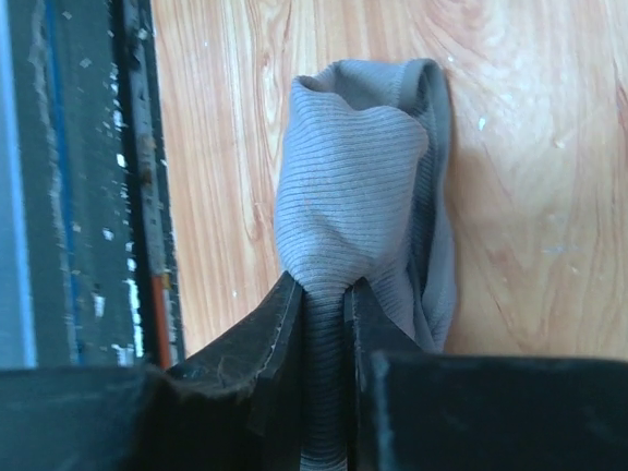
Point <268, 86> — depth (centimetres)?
20.1
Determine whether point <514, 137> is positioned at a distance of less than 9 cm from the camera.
No.
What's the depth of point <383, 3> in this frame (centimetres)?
16.7
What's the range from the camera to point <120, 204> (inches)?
10.7
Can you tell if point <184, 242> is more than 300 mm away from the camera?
No.
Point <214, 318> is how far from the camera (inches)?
8.8
